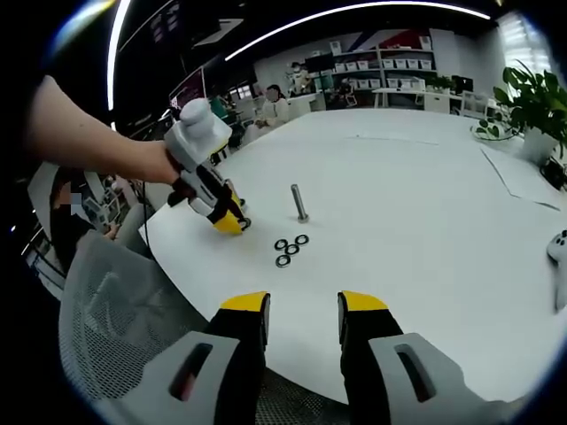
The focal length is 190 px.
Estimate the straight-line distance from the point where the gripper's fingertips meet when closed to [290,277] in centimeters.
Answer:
8.5

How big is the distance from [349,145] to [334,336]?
474mm

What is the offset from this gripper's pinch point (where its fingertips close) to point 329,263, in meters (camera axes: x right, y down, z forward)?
(0.027, 0.006, 0.083)

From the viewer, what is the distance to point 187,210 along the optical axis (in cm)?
42.5

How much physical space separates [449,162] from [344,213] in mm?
307

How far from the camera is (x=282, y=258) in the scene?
0.761 feet

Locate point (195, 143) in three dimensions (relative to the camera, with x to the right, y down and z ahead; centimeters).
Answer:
(-11.9, -7.9, 18.7)

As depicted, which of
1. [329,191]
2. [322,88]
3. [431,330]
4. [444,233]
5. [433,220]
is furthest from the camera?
[322,88]

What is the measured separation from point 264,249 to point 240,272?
47mm

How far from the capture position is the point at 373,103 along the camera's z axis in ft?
13.13

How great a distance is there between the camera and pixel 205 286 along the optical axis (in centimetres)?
22.0

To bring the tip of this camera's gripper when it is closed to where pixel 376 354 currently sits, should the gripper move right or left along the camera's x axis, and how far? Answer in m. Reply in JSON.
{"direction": "right", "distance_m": 0.017}

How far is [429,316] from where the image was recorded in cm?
12.2

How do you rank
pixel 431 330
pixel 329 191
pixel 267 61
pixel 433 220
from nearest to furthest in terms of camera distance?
pixel 431 330 < pixel 433 220 < pixel 329 191 < pixel 267 61

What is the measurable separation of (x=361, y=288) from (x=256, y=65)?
6203mm

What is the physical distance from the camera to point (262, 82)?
179.90 inches

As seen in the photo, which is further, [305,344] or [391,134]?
[391,134]

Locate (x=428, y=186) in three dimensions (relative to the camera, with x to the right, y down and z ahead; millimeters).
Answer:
(233, -43, 269)

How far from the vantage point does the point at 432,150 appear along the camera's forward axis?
1.224 feet

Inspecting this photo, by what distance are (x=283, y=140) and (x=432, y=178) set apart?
0.55 m

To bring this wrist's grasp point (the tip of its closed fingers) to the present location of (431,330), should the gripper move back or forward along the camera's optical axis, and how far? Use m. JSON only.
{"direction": "back", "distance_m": 0.017}

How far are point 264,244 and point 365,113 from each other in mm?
889

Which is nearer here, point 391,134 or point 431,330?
point 431,330

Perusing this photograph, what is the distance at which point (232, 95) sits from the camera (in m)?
4.35

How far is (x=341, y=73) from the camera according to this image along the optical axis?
4157 millimetres

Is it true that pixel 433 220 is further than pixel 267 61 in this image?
No

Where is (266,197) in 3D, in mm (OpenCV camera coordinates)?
(-60, -28, 368)
